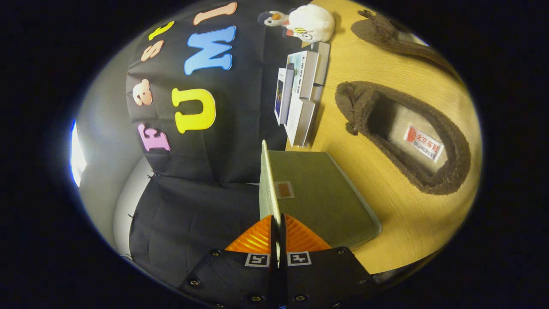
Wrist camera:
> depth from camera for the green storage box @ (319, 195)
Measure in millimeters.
197 mm
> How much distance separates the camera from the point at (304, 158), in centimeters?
28.7 cm
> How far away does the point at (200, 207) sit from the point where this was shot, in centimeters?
81.6 cm
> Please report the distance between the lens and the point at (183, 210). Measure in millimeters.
754 mm
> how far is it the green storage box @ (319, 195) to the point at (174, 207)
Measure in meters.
1.032 m
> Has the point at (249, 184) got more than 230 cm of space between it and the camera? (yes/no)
no
